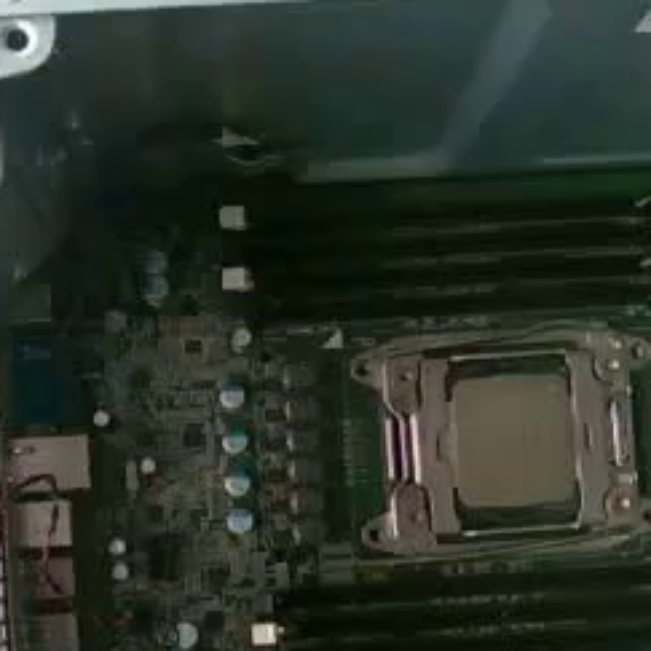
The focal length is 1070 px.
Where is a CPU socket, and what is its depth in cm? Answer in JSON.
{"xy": [507, 424], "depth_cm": 35.3}
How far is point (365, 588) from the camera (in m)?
0.354
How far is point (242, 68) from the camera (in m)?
0.261
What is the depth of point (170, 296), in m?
0.358
